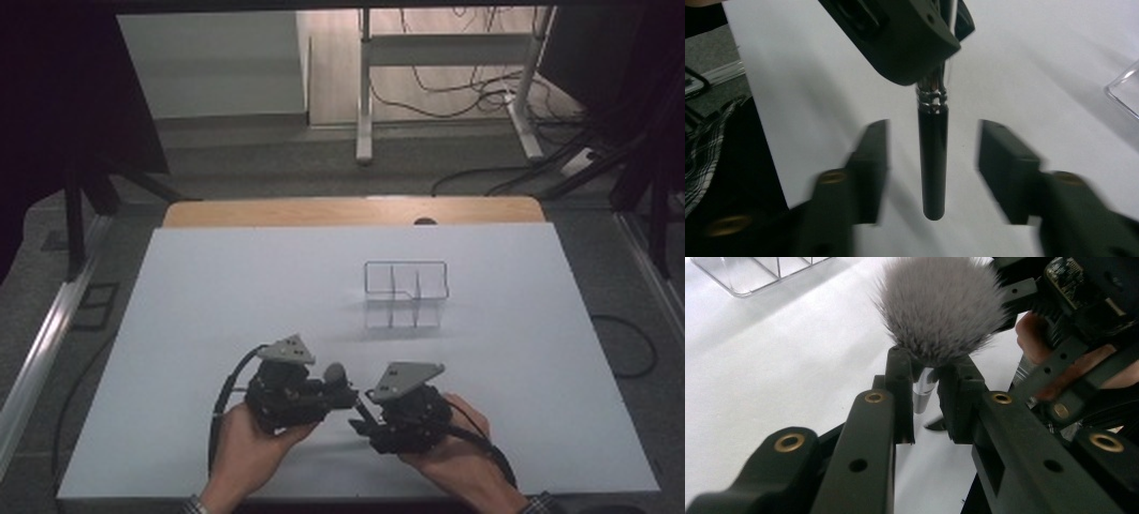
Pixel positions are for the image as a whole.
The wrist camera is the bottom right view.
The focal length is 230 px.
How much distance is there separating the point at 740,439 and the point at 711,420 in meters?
0.023

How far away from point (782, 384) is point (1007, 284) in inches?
7.02

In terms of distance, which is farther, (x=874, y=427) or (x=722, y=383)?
(x=722, y=383)

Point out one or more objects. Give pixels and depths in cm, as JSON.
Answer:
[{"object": "brush", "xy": [942, 305], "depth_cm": 8.3}]

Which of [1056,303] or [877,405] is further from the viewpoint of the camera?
[1056,303]

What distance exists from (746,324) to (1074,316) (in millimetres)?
239

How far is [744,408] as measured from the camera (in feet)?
0.549

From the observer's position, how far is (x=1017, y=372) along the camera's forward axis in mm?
302

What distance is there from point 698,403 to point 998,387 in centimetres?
27.8

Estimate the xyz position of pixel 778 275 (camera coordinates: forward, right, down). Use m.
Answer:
(0.224, -0.130, -0.107)

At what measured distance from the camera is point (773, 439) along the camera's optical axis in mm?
62

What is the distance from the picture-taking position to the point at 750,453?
0.514 ft

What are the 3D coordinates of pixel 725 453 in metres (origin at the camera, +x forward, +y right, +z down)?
(0.152, -0.123, 0.045)

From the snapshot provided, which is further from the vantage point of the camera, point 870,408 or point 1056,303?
point 1056,303

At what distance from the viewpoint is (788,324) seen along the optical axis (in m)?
0.212

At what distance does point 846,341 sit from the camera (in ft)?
0.742

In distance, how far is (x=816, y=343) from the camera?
213 mm

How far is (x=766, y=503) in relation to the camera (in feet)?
0.138
